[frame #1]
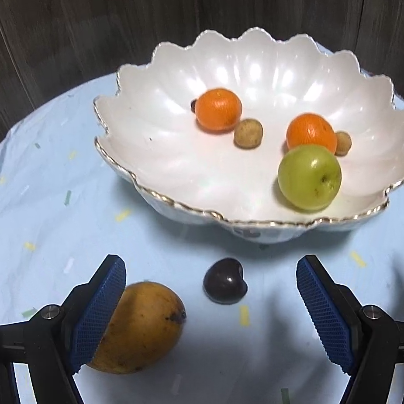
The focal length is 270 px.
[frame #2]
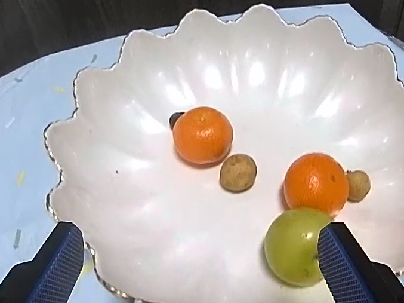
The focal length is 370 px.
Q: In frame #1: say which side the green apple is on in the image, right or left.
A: Right.
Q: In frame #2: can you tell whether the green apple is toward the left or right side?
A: Right.
